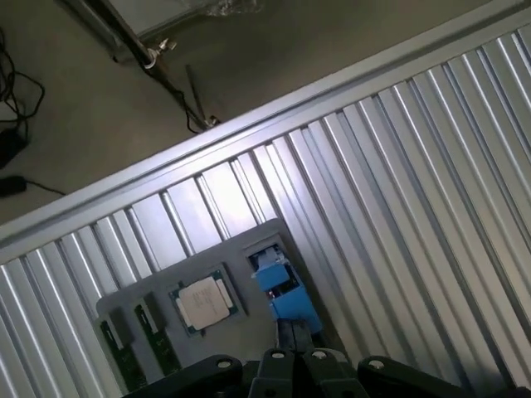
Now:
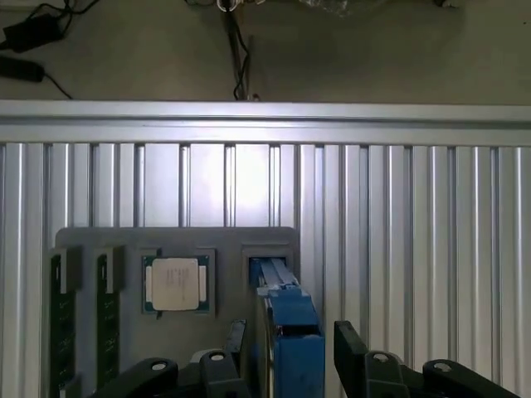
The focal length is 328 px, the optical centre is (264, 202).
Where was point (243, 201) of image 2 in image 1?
[229, 214]
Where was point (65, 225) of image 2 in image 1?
[99, 297]
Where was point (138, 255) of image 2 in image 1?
[166, 294]
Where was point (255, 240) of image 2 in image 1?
[250, 240]
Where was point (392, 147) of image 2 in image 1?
[326, 117]
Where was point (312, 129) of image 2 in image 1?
[255, 134]
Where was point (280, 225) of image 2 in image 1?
[266, 220]
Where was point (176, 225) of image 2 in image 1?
[184, 257]
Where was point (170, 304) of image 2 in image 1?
[207, 321]
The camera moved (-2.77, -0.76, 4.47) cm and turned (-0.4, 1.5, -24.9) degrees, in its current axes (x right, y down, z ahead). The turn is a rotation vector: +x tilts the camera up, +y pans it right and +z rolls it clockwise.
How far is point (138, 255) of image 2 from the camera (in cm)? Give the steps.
Same point in image 1: (166, 294)
Lens distortion: small
Corrected for the turn = (166, 294) rotated by (0.4, -1.5, 24.9) degrees = (127, 240)
Shift in y = 240 - 255 = -15 px
Pixels from centre = 240 - 202 = 38 px
Depth = (focal length * move down - pixels from centre * move ahead) / shift = (328 * (-0.76) - 38 * 4.47) / (-15) = (-249.28 - 169.86) / (-15) = -419.14 / (-15) = 27.9 cm
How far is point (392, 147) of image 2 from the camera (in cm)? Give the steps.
Same point in image 1: (326, 117)
Lens distortion: small
Corrected for the turn = (326, 117) rotated by (0.4, -1.5, 24.9) degrees = (348, 147)
Shift in x = 348 - 392 = -44 px
Pixels from centre = 348 - 264 = 84 px
Depth = (focal length * move right - pixels from centre * move ahead) / shift = (328 * (-2.77) - 84 * 4.47) / (-44) = (-908.56 - 375.48) / (-44) = -1284.04 / (-44) = 29.2 cm
